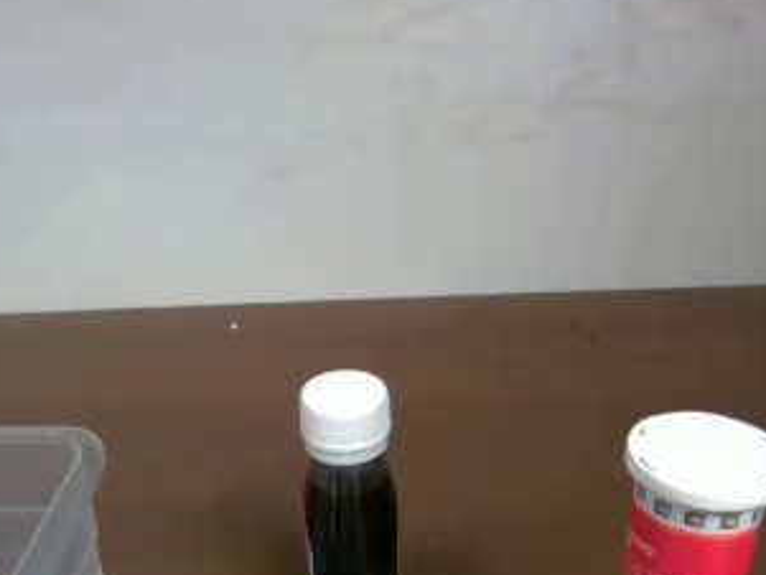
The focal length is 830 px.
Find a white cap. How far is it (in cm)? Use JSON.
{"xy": [344, 403], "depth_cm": 27.0}
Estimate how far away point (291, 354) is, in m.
0.547
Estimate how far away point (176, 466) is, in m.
0.446
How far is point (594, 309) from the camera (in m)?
0.565
